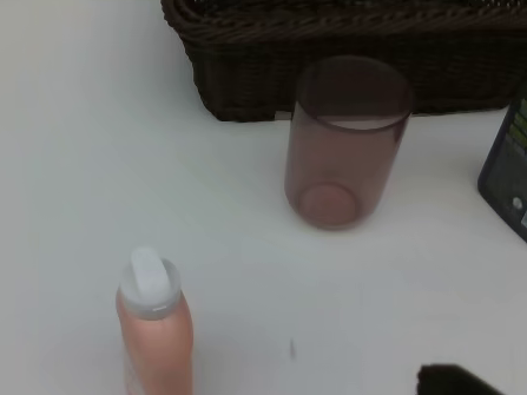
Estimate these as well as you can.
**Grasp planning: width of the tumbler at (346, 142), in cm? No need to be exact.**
Probably around 6 centimetres.

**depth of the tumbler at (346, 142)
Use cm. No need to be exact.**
The tumbler at (346, 142) sits about 40 centimetres away.

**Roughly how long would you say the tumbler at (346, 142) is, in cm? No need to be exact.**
Roughly 11 centimetres at its longest.

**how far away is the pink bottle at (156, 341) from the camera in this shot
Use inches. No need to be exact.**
Its depth is about 13 inches.

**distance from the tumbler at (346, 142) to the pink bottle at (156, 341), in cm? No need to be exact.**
They're about 17 centimetres apart.

